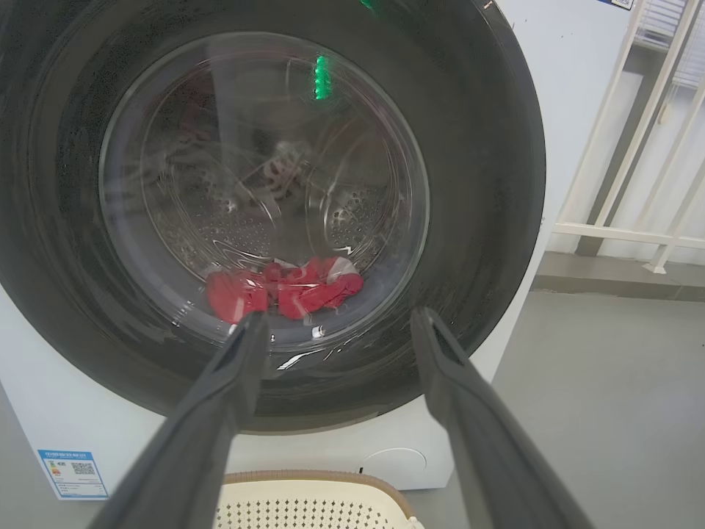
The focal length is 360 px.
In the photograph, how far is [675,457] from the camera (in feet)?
2.307

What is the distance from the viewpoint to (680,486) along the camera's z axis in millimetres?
639

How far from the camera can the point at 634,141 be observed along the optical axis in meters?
1.338

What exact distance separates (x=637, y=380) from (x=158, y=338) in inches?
45.26

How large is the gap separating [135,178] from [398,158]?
0.250m

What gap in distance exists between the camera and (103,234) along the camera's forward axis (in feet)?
1.052

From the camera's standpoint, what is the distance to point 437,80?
270 millimetres

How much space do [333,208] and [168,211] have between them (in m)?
0.180

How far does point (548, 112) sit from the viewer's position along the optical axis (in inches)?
12.70

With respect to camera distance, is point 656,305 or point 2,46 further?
point 656,305

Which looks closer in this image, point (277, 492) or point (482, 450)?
point (482, 450)

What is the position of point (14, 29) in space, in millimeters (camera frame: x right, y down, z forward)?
(-220, -153, 224)

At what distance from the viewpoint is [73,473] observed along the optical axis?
17.36 inches

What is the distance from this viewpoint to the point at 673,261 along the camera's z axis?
1565 mm

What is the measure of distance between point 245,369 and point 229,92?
30.5cm

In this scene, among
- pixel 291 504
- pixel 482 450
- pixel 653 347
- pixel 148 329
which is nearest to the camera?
pixel 482 450

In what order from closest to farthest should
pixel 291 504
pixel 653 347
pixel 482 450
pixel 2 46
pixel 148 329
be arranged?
pixel 482 450
pixel 2 46
pixel 148 329
pixel 291 504
pixel 653 347

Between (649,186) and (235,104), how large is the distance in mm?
1760

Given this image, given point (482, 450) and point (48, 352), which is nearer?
point (482, 450)

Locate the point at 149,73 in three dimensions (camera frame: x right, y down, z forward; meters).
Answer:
(-0.154, -0.145, 0.272)

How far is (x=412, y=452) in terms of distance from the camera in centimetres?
50.4

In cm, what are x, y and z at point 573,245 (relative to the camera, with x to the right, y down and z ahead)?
(101.5, -8.5, 163.0)

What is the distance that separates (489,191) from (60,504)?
0.704m
